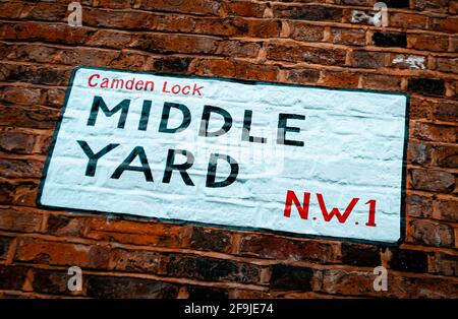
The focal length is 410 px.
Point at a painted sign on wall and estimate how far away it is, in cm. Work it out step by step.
Position in the image: (230, 152)
Edges: (56, 140), (401, 168)
Size in pixels = √((401 - 56)² + (168 - 140)²) = 346 px
True size ≈ 82.4 cm
Distance = focal length · true size / size in pixels = 410 · 82.4 / 346 = 97.6 cm
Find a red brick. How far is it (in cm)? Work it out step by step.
Position in the image: (287, 249)
Edges: (240, 244), (336, 255)
Size in pixels = √((336 - 240)² + (255 - 244)²) = 97 px
True size ≈ 21.7 cm
Distance = focal length · true size / size in pixels = 410 · 21.7 / 97 = 91.7 cm
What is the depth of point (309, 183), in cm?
95.9
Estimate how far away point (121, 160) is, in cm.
97.3
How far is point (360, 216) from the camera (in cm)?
93.5
